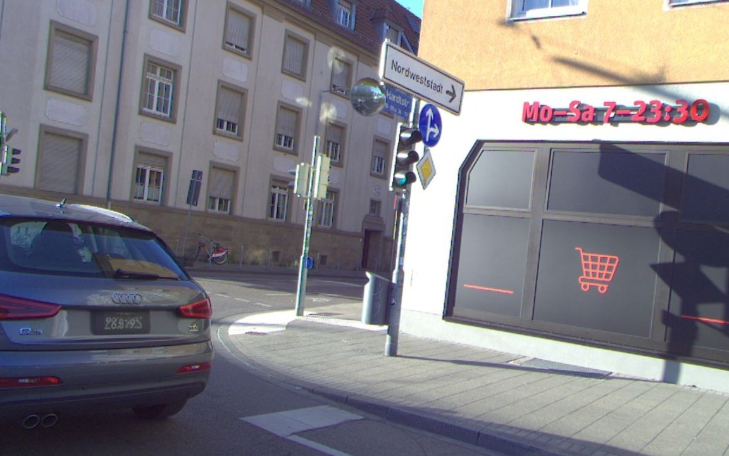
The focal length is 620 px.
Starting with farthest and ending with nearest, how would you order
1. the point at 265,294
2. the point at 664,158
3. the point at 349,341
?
the point at 265,294 → the point at 349,341 → the point at 664,158

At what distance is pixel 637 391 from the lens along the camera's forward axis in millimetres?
7413

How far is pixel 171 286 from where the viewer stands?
4.37m

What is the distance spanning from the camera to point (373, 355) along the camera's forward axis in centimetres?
883

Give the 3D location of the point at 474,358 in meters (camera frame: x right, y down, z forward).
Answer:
(1.64, 1.87, 9.10)

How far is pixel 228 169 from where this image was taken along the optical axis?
93.9 ft

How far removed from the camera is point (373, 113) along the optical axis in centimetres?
810

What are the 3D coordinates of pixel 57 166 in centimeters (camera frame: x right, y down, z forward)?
(-1048, -199, 2359)

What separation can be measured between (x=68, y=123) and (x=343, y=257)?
1504 cm

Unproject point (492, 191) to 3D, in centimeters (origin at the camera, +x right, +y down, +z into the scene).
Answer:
(211, -58, 1008)

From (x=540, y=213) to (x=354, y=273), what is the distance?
25569mm

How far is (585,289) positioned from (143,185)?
68.5 ft

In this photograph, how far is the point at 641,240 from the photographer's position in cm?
856

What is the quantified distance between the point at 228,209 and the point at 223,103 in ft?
14.5

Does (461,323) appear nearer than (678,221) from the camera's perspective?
No

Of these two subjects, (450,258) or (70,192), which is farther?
(70,192)

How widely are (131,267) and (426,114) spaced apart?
5.04 m

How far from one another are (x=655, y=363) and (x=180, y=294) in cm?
668

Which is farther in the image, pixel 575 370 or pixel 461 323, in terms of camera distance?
pixel 461 323

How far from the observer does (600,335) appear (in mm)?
8784

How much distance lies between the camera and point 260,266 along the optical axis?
30.2 metres

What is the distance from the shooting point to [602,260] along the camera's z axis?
29.2ft

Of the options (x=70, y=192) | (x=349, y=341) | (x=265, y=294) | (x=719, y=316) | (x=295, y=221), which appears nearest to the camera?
(x=719, y=316)
